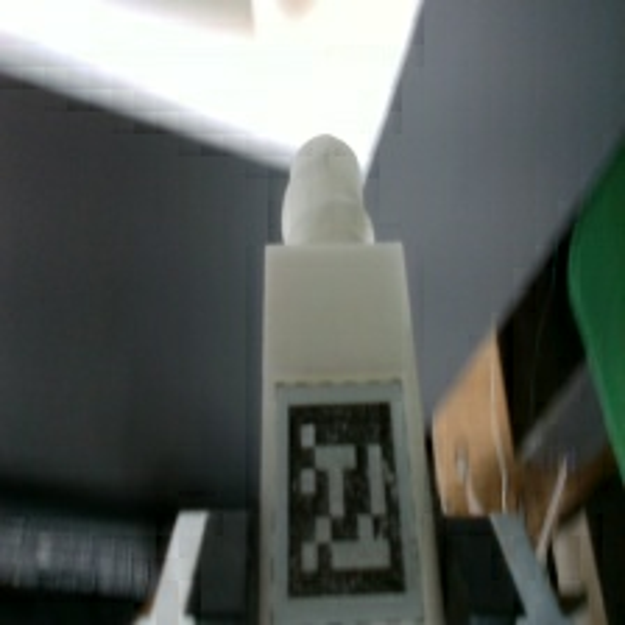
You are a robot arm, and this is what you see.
Q1. Range to the point at (71, 333)?
A) 35.4 centimeters
B) 18.6 centimeters
C) 67.1 centimeters
A1. A) 35.4 centimeters

Q2. Which is further off, the point at (4, 249) or the point at (428, 405)?
A) the point at (428, 405)
B) the point at (4, 249)
A2. A) the point at (428, 405)

Q3. Can you measure the point at (573, 146) to the point at (132, 182)?
A) 15.6 centimeters
B) 26.6 centimeters
A3. B) 26.6 centimeters

